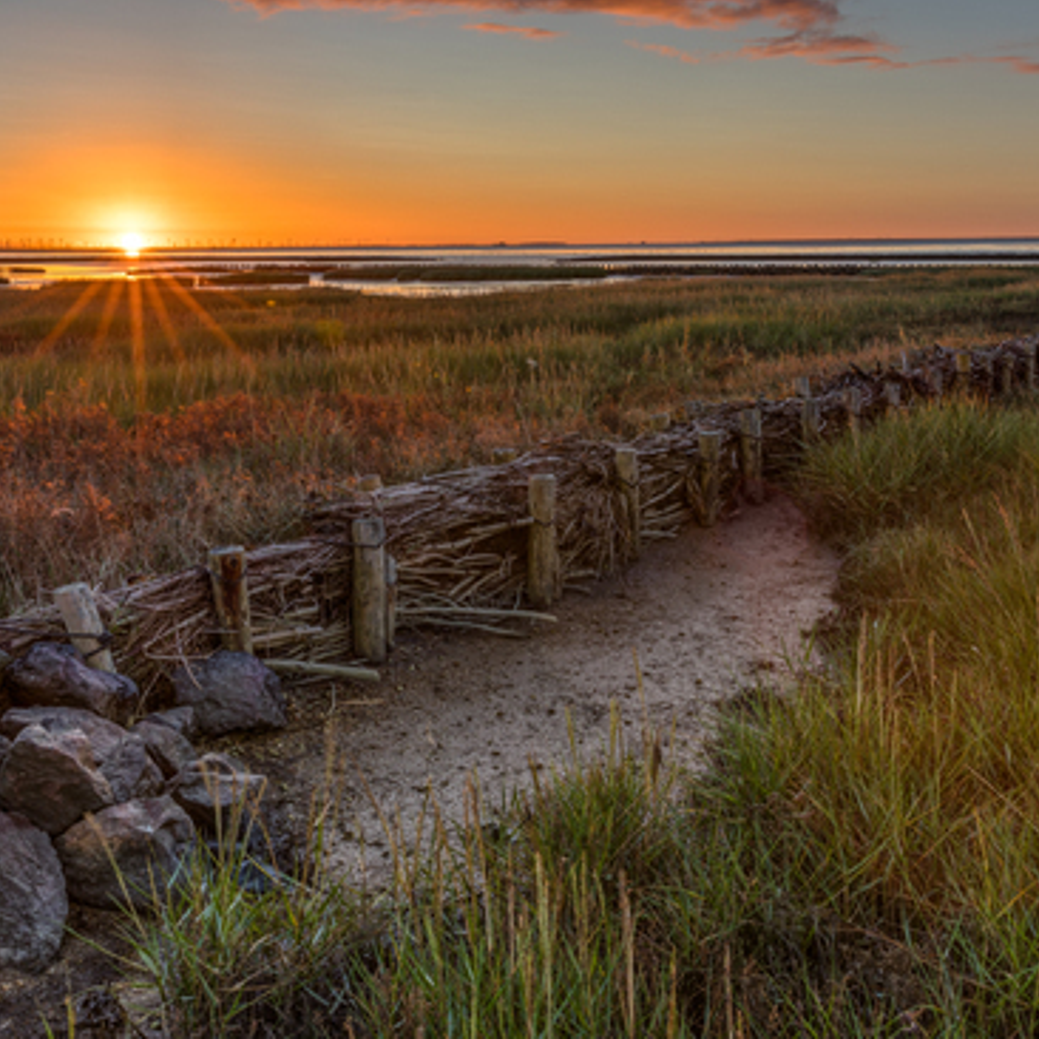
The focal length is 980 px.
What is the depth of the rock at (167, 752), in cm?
402.7
